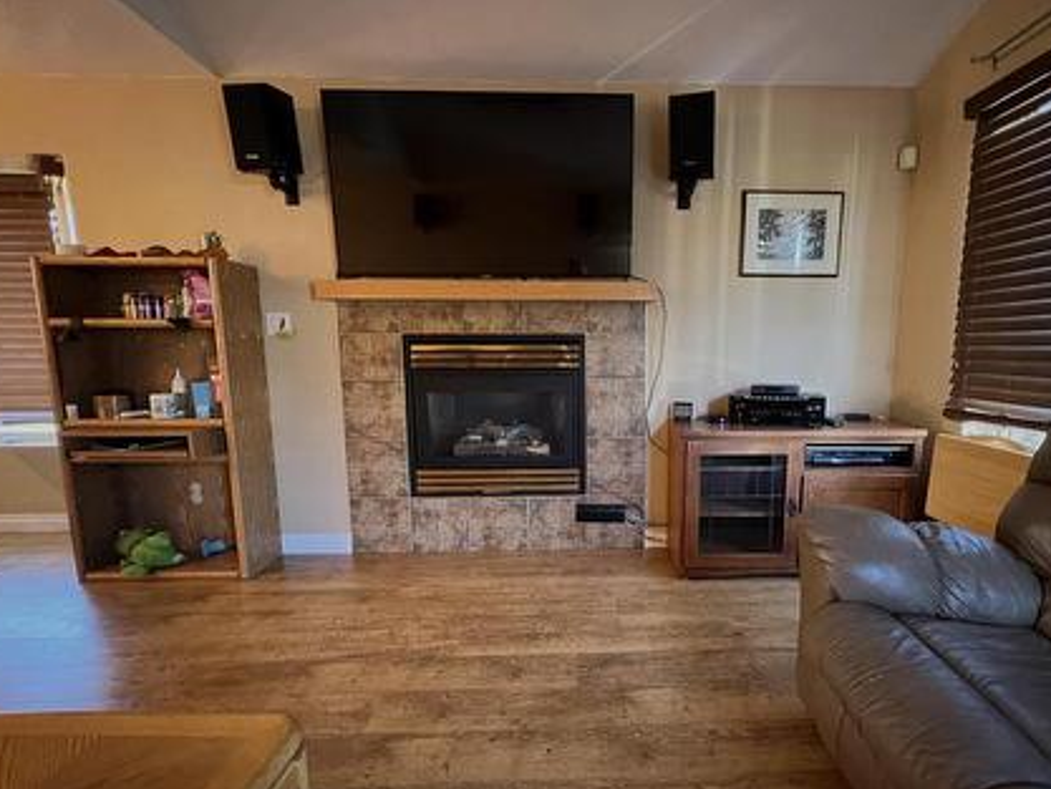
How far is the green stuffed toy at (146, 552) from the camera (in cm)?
280.1
